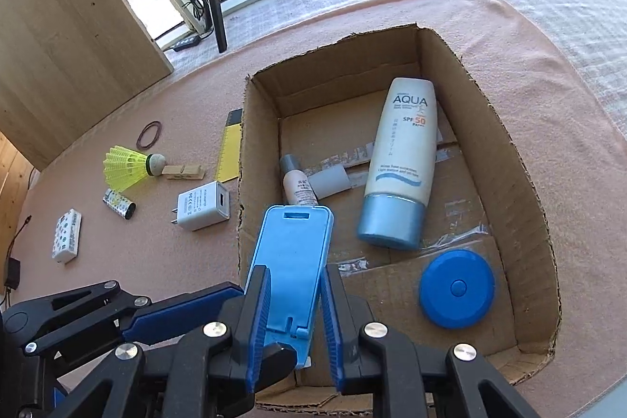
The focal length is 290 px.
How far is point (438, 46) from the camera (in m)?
0.194
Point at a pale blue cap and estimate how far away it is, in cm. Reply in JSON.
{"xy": [391, 221], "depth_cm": 18.0}
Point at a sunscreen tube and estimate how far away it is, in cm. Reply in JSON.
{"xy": [400, 180], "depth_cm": 18.6}
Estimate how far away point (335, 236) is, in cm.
21.9
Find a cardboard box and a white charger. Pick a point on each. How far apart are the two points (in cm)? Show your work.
Cardboard box: pixel (315, 105), depth ≈ 27.8 cm
White charger: pixel (204, 206), depth ≈ 25.7 cm
Offset across the image ≈ 14.2 cm
Depth offset = 27.8 - 25.7 = 2.1 cm
Straight-line distance = √(offset across the image² + depth offset²) = √(14.2² + 2.1²) = 14.4 cm
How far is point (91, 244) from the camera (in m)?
0.345
